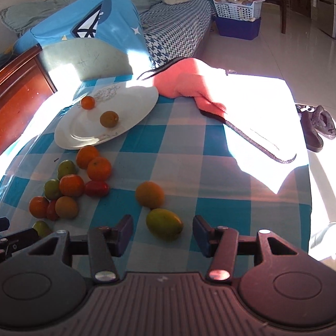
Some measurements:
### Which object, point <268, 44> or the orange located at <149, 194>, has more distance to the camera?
point <268, 44>

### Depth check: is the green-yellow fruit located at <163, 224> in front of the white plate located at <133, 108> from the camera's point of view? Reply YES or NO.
YES

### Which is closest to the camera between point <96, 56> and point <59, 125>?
point <59, 125>

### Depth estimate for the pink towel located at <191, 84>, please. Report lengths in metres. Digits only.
0.278

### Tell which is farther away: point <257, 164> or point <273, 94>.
point <273, 94>

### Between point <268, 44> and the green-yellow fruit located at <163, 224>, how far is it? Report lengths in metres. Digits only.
1.767

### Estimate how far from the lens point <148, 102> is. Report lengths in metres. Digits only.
0.307

